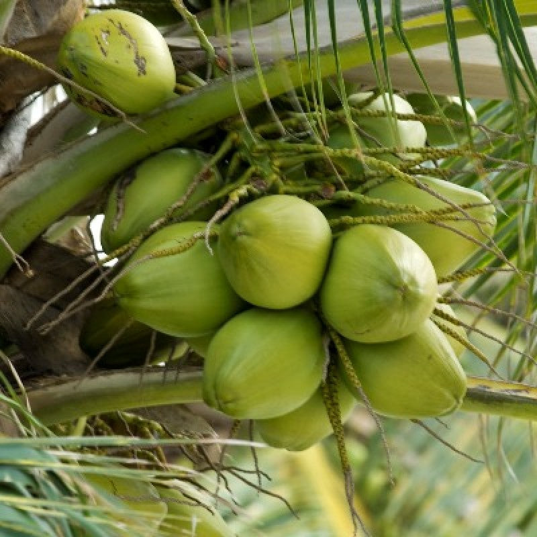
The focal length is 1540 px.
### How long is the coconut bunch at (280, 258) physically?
0.87 m

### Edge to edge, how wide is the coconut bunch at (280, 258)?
0.59 m

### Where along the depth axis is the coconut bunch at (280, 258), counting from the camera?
2.47 m

